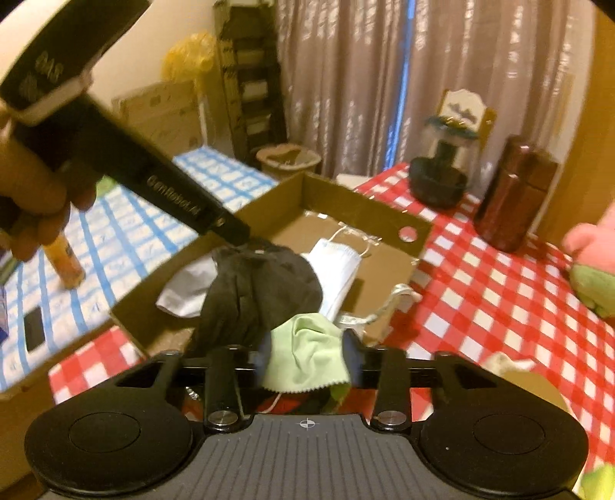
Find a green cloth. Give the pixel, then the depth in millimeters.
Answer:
[308, 346], 219 millimeters

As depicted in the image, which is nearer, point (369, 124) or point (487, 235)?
point (487, 235)

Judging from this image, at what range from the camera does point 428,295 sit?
347 millimetres

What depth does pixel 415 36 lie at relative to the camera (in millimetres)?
1024

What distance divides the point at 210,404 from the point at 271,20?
7.780ft

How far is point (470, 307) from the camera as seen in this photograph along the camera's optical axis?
334 millimetres

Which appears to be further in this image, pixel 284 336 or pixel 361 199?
pixel 361 199

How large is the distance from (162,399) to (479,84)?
5.053ft

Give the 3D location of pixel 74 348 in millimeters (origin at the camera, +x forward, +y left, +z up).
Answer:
(539, 600, -212)

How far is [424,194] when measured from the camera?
494 mm

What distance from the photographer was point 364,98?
1.443 metres

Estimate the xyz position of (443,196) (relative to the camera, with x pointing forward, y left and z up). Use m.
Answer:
(0.476, -0.251, 0.128)

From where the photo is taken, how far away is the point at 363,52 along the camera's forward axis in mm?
1263

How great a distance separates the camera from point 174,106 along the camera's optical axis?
45.10 inches

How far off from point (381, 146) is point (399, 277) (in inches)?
54.82

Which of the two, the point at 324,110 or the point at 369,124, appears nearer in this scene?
the point at 369,124

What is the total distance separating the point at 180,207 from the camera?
0.130m

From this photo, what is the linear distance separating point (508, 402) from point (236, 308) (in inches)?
7.85
